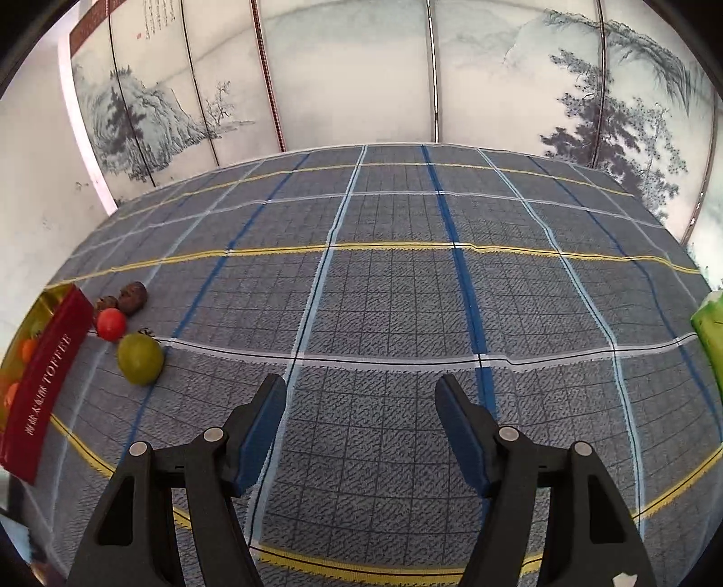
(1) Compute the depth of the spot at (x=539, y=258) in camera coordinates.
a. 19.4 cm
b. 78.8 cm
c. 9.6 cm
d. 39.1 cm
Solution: a
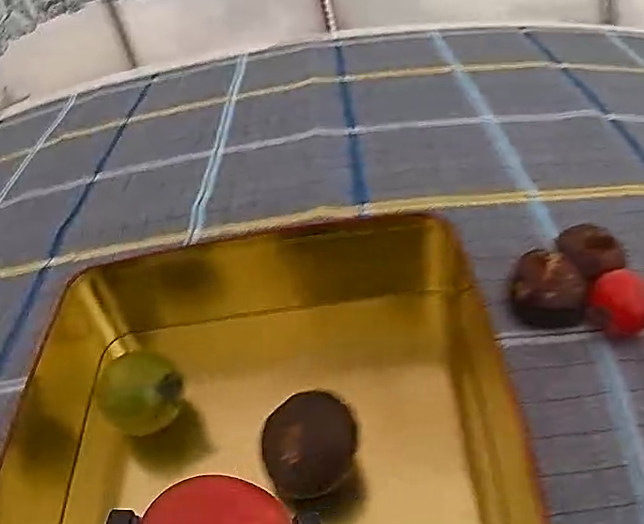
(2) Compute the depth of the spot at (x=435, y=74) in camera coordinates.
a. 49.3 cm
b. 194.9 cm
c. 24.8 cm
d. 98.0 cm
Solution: a
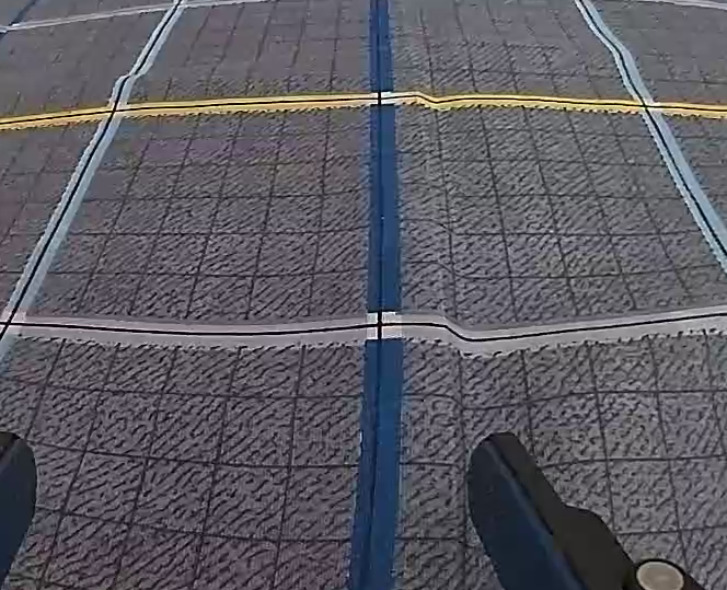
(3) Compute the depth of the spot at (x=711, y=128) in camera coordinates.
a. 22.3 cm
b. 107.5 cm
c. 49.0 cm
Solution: a
